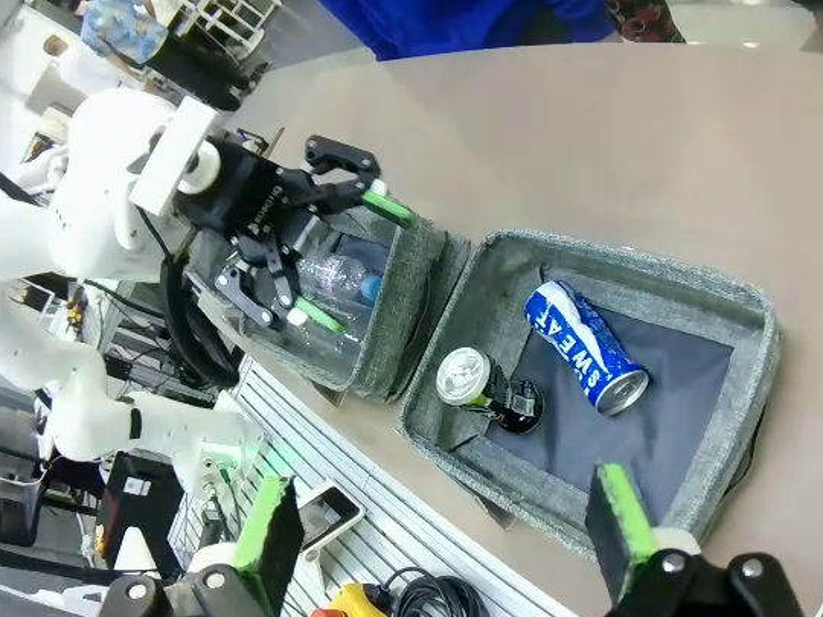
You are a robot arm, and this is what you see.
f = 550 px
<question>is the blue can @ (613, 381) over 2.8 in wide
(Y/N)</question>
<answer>N</answer>
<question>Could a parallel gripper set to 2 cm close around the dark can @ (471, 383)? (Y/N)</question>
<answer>N</answer>
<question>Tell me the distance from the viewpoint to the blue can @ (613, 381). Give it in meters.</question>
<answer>Somewhere near 0.427 m.</answer>
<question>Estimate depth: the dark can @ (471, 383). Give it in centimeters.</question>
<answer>It's 43.8 cm away.</answer>
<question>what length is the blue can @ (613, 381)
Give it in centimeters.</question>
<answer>My estimate is 13.2 cm.</answer>
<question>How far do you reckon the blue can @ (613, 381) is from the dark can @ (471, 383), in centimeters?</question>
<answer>I get 11.5 cm.</answer>
